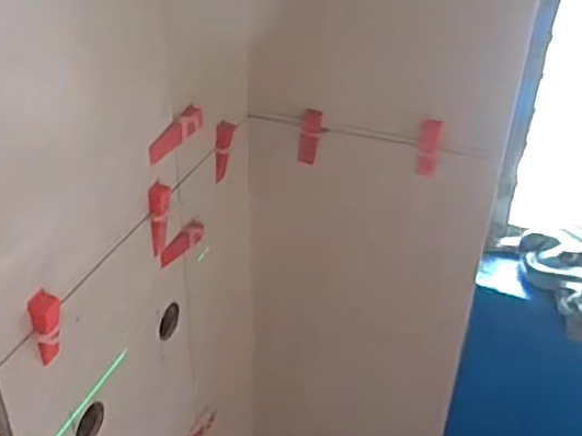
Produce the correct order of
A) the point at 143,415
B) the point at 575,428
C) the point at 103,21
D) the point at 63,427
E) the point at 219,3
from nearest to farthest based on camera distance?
the point at 103,21, the point at 63,427, the point at 219,3, the point at 143,415, the point at 575,428

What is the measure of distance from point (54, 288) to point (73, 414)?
145mm

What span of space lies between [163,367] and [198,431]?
0.563 ft

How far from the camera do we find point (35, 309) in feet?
1.484

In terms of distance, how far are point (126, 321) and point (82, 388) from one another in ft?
0.255

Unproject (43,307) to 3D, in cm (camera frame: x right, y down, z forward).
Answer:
(-19.0, 6.9, 45.4)

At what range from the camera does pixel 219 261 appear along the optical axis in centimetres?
78.0

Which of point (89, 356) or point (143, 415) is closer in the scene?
point (89, 356)

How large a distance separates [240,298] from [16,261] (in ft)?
1.595

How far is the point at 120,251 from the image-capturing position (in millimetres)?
554

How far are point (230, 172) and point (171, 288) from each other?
161mm

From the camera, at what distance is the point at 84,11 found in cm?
45.8

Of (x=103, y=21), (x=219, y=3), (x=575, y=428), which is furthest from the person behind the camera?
(x=575, y=428)

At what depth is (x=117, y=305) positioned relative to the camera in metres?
0.574

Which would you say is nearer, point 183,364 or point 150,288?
point 150,288

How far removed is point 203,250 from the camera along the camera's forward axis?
73.4cm

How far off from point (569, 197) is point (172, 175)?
2.674 feet

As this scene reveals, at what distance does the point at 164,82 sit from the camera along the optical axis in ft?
1.860

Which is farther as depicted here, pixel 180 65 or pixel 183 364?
pixel 183 364

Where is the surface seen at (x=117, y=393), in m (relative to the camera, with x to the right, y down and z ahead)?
(-0.176, 0.177, 0.619)

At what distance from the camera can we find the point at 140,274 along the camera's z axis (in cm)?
60.8

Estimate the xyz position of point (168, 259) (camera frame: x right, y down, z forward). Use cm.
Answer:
(-13.1, 4.3, 64.4)

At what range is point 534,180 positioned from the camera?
4.198 feet
